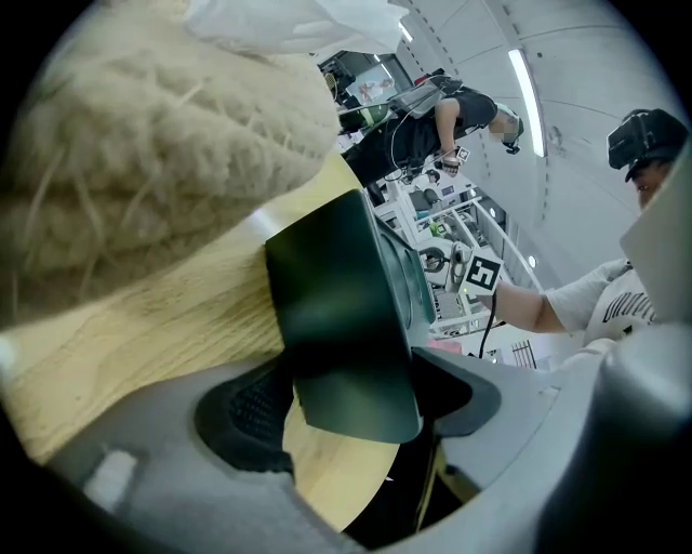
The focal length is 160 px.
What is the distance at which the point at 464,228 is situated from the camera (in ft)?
7.335
